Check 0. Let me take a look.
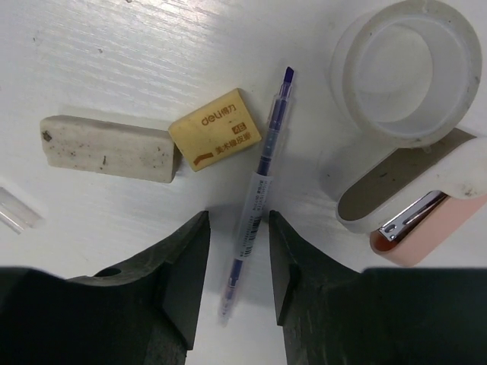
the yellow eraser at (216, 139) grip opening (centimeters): 2
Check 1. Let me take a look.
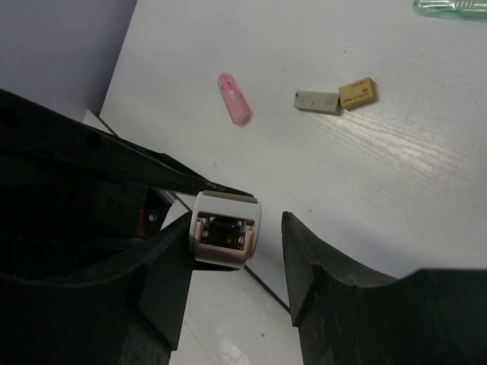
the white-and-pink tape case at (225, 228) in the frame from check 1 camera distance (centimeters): 12
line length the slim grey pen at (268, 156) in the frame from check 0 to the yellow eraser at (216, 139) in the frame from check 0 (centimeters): 3
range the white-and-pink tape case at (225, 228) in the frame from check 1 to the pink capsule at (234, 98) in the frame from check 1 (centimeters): 31
